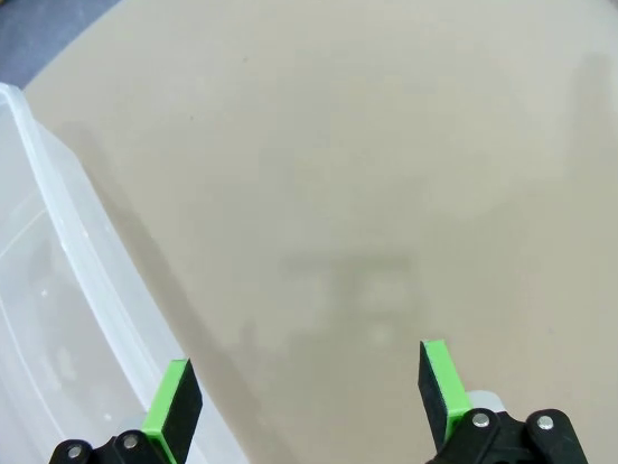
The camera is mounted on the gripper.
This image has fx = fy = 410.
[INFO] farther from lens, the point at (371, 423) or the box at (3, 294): the box at (3, 294)
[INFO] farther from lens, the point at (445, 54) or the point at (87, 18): the point at (87, 18)
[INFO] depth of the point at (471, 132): 26.9 cm
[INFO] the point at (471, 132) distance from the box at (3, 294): 40.7 cm
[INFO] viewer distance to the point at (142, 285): 27.2 cm
